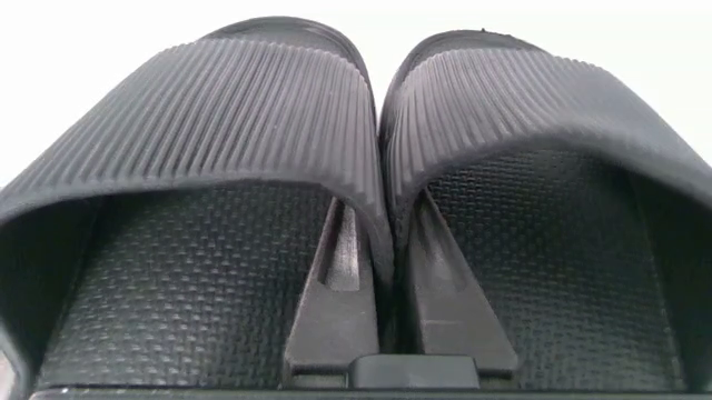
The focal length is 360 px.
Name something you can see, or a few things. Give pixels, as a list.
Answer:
- black slippers [256, 100]

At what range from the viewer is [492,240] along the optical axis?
0.107m

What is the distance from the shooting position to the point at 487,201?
0.115 m
